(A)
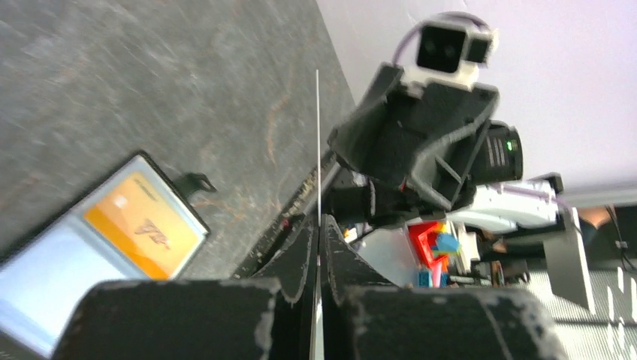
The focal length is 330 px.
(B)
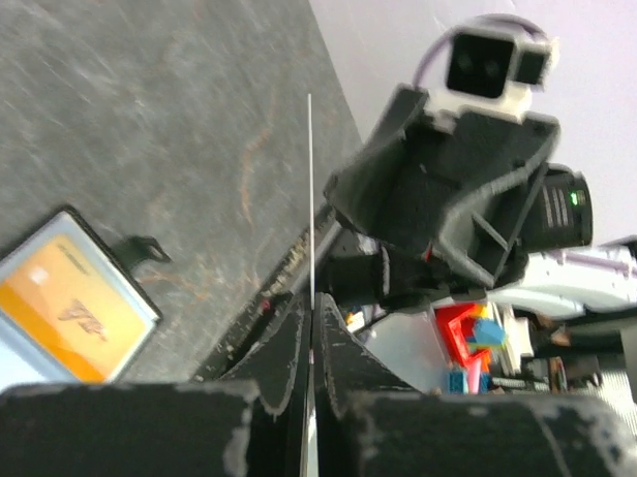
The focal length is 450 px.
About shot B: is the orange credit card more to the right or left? left
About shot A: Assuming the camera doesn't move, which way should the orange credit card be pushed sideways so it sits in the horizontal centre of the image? right
